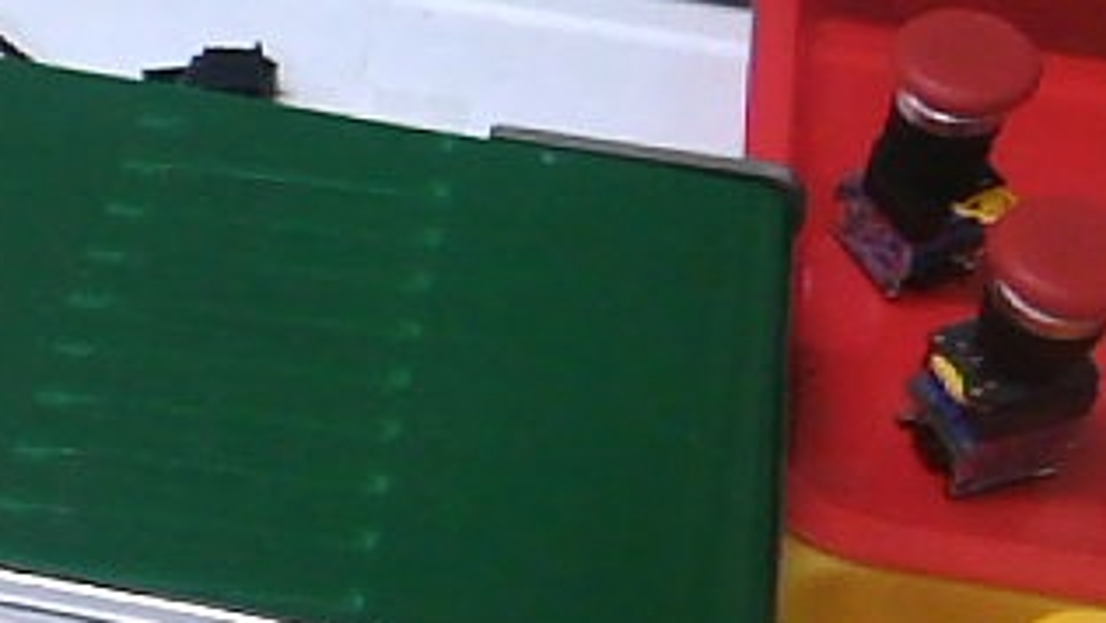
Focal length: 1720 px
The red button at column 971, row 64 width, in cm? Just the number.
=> 3.6
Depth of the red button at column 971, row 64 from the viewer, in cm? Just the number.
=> 44.4
